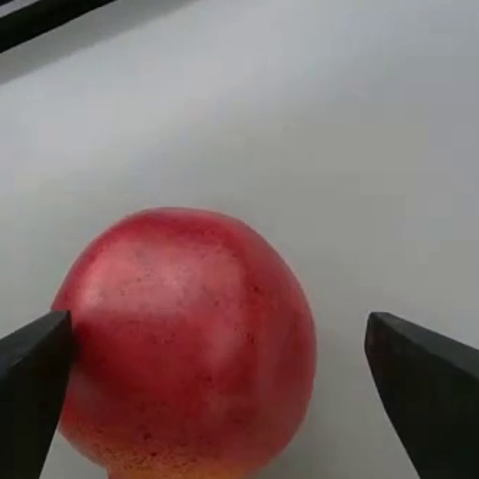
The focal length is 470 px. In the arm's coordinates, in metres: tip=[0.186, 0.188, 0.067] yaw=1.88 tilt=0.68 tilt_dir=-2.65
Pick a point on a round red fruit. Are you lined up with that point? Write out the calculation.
Round red fruit: at (187, 345)
Where the gripper would land if it went straight down: (222, 331)
Offset right in the image ≈ -0.008 m
Offset up in the image ≈ -0.004 m
Image right, in the arm's axes = (cos(yaw), sin(yaw)) = (cos(1.88), sin(1.88)) = (-0.304, 0.953)
Image up, in the arm's axes = (-sin(yaw), cos(yaw)) = (-0.953, -0.304)
Move = offset right × image right + offset up × image up = -0.008 × (-0.304, 0.953) + (-0.004) × (-0.953, -0.304) = (0.006, -0.006) m
Target = tip + move = (0.186, 0.188) + (0.006, -0.006) = (0.192, 0.182) m
Distance to move = √(0.006² + (-0.006)²) = 0.008 m
Lined up (within 0.02 m)? 0.008 < 0.02, so yes
